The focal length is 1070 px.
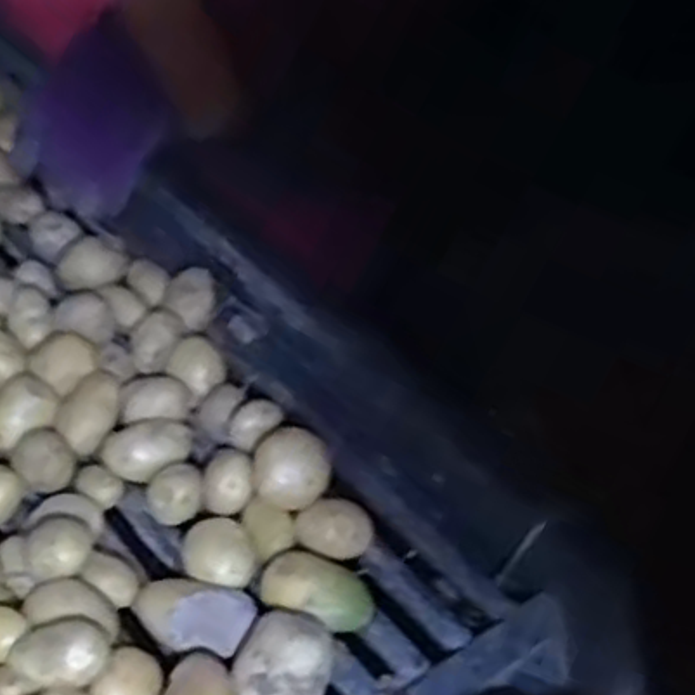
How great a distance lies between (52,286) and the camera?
76.9cm

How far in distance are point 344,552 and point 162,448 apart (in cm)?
12.8

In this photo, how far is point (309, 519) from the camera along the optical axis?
0.61 meters

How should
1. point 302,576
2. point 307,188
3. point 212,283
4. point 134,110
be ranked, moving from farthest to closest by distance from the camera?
point 307,188 > point 212,283 > point 134,110 > point 302,576

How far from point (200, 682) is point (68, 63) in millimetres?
378

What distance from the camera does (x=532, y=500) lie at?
3.782ft

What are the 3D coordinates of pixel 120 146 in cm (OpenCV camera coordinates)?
(-14.5, -12.6, 70.4)

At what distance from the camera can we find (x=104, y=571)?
595 mm

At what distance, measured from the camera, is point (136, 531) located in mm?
642

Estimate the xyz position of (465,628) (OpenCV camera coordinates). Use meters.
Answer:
(0.066, 0.158, 0.589)

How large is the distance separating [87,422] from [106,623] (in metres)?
0.15

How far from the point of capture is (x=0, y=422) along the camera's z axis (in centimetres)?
66.7

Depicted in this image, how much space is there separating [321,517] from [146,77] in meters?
0.29

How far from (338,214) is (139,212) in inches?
9.14

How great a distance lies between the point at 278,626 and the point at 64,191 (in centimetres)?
36.3

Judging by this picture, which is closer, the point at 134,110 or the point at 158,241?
the point at 134,110

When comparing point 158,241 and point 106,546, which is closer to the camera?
point 106,546

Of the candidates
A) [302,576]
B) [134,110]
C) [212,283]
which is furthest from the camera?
[212,283]

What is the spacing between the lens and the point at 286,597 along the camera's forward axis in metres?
0.57

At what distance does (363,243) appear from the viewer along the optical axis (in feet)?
3.38

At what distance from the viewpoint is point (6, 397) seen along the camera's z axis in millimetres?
672

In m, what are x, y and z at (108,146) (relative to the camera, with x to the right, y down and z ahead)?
(-0.153, -0.126, 0.705)
